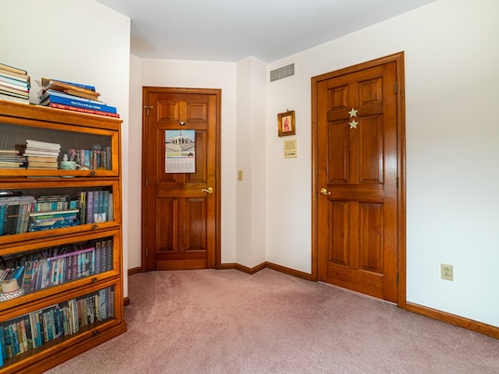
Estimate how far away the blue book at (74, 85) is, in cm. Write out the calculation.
Edges: (52, 80), (96, 90)
Physical size ~ 31.1 cm
Size in the image = sqrt((96 - 52)**2 + (90 - 80)**2) = 45 px
Focal length ~ 240 px
Depth = focal length * physical size / size in the image = 240 * 31.1 / 45 = 165.9 cm
